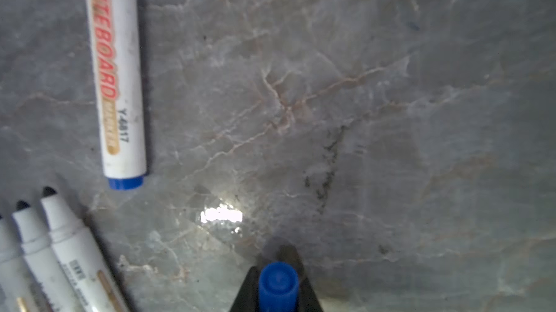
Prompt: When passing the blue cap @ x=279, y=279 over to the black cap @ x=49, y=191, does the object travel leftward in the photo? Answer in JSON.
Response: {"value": "yes"}

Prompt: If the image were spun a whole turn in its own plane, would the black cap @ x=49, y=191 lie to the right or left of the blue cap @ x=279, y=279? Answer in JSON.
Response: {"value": "left"}

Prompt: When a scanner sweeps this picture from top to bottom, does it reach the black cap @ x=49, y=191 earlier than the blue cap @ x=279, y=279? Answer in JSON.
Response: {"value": "yes"}

